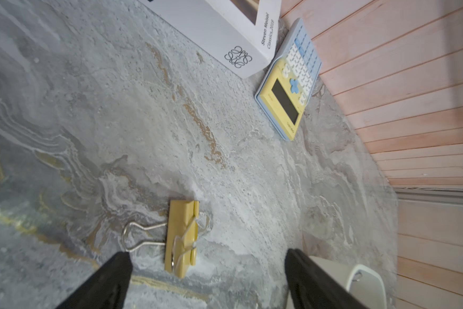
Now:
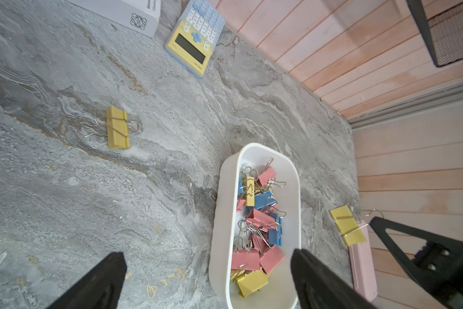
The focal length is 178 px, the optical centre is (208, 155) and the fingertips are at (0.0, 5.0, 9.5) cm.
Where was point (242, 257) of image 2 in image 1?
out of view
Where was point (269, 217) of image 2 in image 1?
out of view
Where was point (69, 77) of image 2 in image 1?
[124, 139]
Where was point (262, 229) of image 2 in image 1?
out of view
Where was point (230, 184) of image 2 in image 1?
out of view
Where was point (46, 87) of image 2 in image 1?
[83, 159]
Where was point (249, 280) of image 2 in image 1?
out of view
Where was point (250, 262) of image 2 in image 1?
out of view
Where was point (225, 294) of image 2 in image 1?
out of view
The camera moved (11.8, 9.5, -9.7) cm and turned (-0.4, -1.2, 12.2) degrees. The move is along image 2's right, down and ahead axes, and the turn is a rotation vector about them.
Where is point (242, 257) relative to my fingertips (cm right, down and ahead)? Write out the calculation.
Match in image 1: out of view, so can't triangulate
Depth by eye ~ 28.3 cm
Right of the camera ~ 5.5 cm
Down from the camera ~ 15.1 cm
Offset = (right, down, depth) - fingertips = (5.5, 15.1, 28.3) - (0.0, 5.0, 9.5) = (5.5, 10.1, 18.8) cm
Between the fingers? no
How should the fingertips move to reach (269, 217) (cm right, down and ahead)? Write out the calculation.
Match in image 1: out of view, so can't triangulate
Depth by eye ~ 32.5 cm
Right of the camera ~ 11.1 cm
Down from the camera ~ 10.5 cm
Offset = (right, down, depth) - fingertips = (11.1, 10.5, 32.5) - (0.0, 5.0, 9.5) = (11.1, 5.5, 23.0) cm
Between the fingers? no
